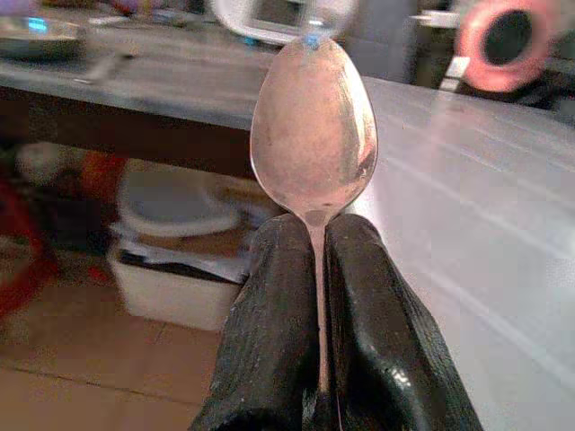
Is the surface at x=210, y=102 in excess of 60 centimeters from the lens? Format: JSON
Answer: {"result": false}
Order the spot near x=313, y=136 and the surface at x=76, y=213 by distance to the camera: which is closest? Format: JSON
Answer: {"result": "spot near x=313, y=136"}
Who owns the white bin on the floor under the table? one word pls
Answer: Unknown
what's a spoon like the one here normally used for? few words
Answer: Eating or stirring food
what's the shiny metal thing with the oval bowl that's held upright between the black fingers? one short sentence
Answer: It's a metal spoon.
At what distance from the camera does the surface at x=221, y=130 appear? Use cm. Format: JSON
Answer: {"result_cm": 39.2}
